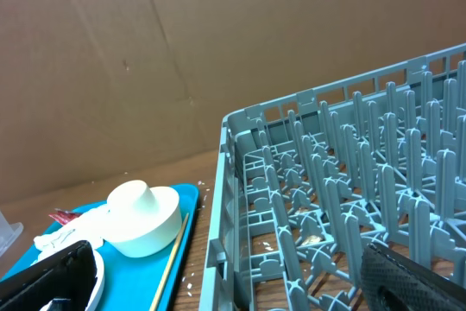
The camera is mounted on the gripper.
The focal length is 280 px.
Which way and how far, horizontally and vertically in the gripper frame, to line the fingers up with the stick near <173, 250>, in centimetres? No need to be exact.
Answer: 7 cm to the left / 20 cm down
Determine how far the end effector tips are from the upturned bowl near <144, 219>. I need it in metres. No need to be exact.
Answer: ~0.30 m
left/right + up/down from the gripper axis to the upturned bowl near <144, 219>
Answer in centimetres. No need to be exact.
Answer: 11 cm to the left / 16 cm down
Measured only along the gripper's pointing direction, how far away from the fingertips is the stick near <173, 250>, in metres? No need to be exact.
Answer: ~0.21 m
